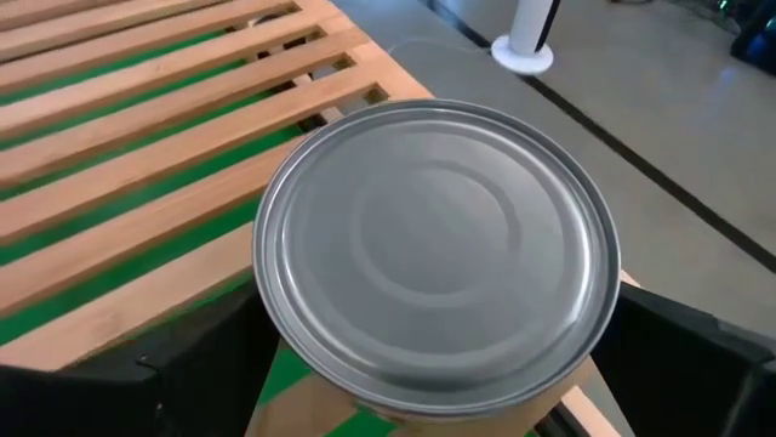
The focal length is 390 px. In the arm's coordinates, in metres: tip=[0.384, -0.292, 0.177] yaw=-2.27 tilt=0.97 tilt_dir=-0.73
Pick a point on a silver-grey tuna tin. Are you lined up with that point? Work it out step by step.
Silver-grey tuna tin: at (437, 256)
Where the gripper would land if it went straight down: (431, 287)
Error right in the picture ≈ -0.002 m
Error up in the picture ≈ -0.004 m
Picture right, in the arm's axes = (cos(yaw), sin(yaw)) = (cos(-2.27), sin(-2.27)) = (-0.644, -0.765)
Picture up, in the arm's axes = (-sin(yaw), cos(yaw)) = (0.765, -0.644)
Move = error right × picture right + error up × picture up = -0.002 × (-0.644, -0.765) + (-0.004) × (0.765, -0.644) = (-0.002, 0.004) m
Target = tip + move = (0.384, -0.292) + (-0.002, 0.004) = (0.382, -0.288) m
Distance to move = √((-0.002)² + 0.004²) = 0.004 m
Lined up (within 0.02 m)? 0.004 < 0.02, so yes
